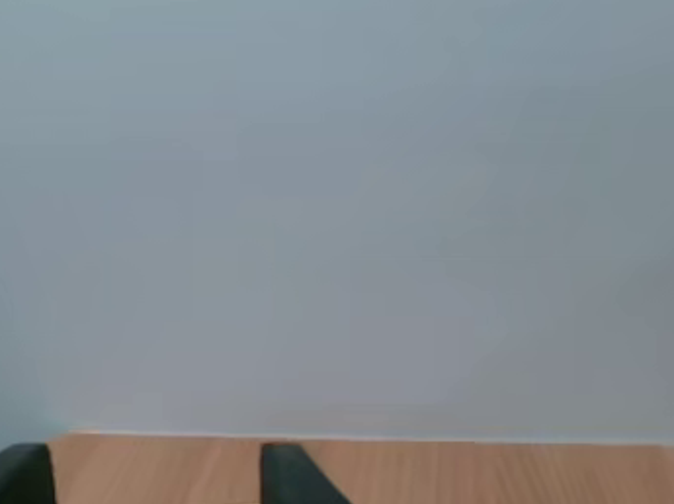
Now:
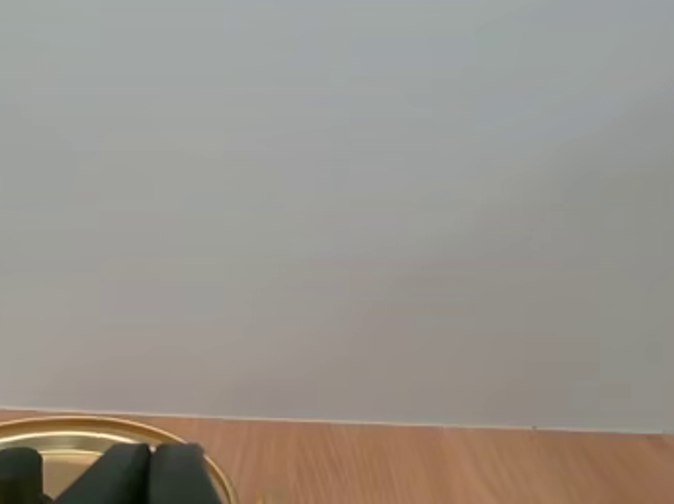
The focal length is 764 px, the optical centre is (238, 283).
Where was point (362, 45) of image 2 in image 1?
[556, 31]
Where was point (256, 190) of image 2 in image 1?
[432, 206]
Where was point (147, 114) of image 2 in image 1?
[299, 135]
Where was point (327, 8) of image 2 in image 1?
out of view
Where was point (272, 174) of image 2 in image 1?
[450, 188]
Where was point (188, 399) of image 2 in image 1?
[368, 420]
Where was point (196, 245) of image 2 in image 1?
[366, 268]
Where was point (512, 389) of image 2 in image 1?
out of view
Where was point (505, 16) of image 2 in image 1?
out of view
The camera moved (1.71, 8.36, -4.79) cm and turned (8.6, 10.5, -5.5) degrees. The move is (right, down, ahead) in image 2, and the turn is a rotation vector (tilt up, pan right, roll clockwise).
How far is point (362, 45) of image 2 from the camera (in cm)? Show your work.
Same point in image 1: (556, 31)
Lens distortion: small
Without the rotation = (556, 31) rotated by (-8.6, -10.5, 5.5) degrees = (409, 186)
Shift in y = 186 - 45 = 141 px
Pixels from centre = 186 - 283 = -97 px
Depth = (focal length * move down - pixels from centre * move ahead) / shift = (764 * 8.36 - (-97) * (-4.79)) / 141 = (6387.04 - 464.63) / 141 = 5922.41 / 141 = 42.0 cm
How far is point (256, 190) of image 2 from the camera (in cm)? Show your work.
Same point in image 1: (432, 206)
Lens distortion: small
Without the rotation = (432, 206) rotated by (-8.6, -10.5, 5.5) degrees = (289, 333)
Shift in y = 333 - 190 = 143 px
Pixels from centre = 333 - 283 = 50 px
Depth = (focal length * move down - pixels from centre * move ahead) / shift = (764 * 8.36 - 50 * (-4.79)) / 143 = (6387.04 - (-239.5)) / 143 = 6626.54 / 143 = 46.3 cm
